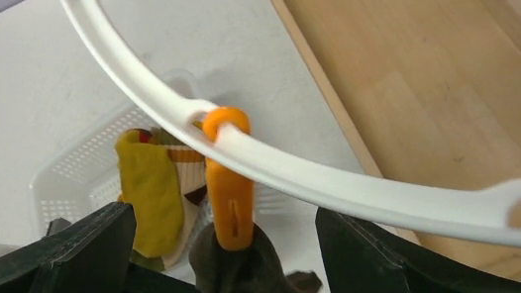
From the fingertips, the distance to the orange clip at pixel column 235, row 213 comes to 0.9 centimetres.
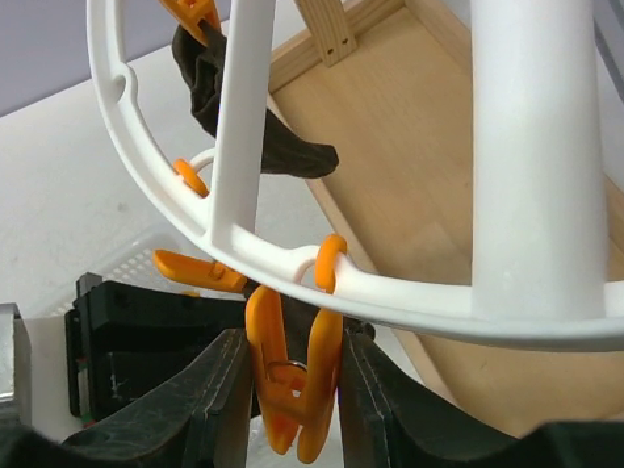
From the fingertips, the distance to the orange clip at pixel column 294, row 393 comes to 1.8 centimetres.
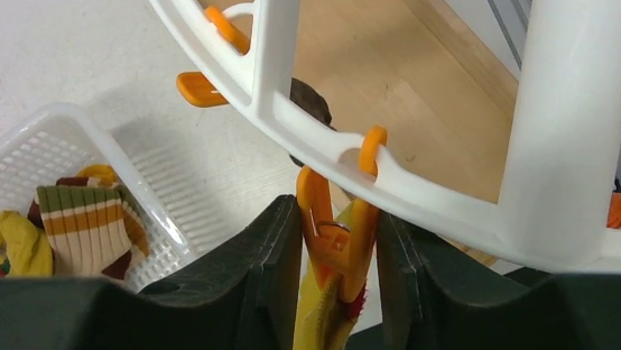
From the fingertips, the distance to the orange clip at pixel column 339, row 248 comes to 2.5 centimetres.
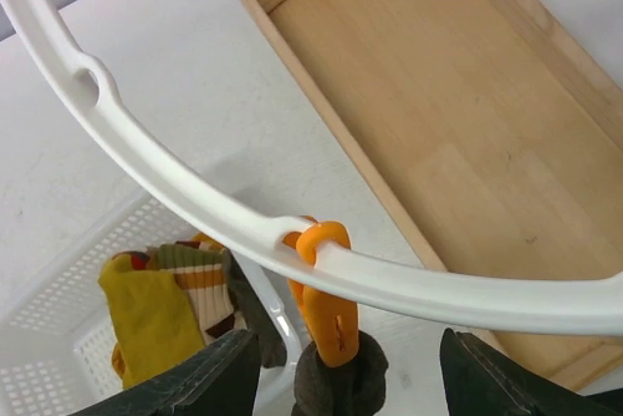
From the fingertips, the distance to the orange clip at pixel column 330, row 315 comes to 1.3 centimetres.
